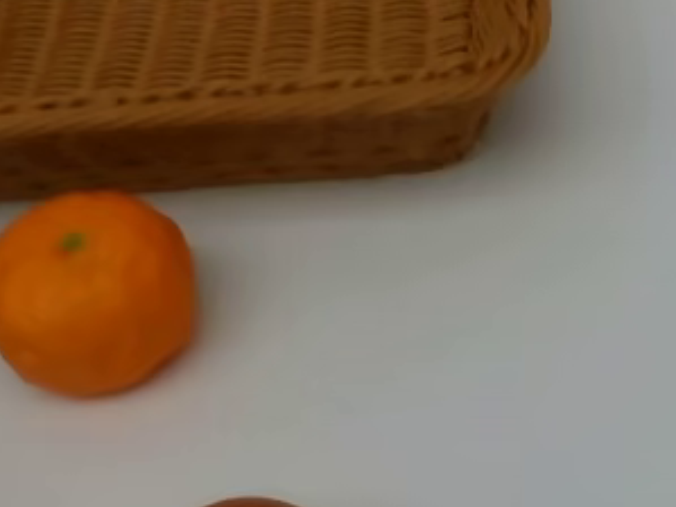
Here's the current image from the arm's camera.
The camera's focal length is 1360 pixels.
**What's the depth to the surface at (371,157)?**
From the lens, the surface at (371,157) is about 511 mm away.

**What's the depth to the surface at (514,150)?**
From the lens, the surface at (514,150) is about 525 mm away.

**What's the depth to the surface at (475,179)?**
From the lens, the surface at (475,179) is about 518 mm away.

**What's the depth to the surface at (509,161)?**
From the lens, the surface at (509,161) is about 522 mm away.

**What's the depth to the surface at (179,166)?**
From the lens, the surface at (179,166) is about 517 mm away.

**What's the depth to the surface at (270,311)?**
From the lens, the surface at (270,311) is about 490 mm away.

